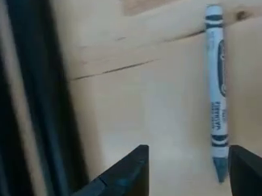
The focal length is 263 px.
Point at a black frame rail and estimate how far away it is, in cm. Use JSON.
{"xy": [30, 87], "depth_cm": 16.7}
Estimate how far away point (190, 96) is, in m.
0.142
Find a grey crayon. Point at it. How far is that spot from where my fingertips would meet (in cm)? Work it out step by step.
Where the fingertips would meet: pixel (192, 159), depth ≈ 11.0 cm
Grey crayon: pixel (216, 87), depth ≈ 13.1 cm
Forward = object depth - fingertip depth = 13.1 - 11.0 = 2.1 cm
Right of the fingertips ≈ 1.4 cm
Down from the fingertips ≈ -3.2 cm
Distance = sqrt(forward^2 + right^2 + down^2) = sqrt(2.1^2 + 1.4^2 + (-3.2)^2) = 4.1 cm
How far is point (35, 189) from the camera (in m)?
0.185
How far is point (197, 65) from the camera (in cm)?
13.9
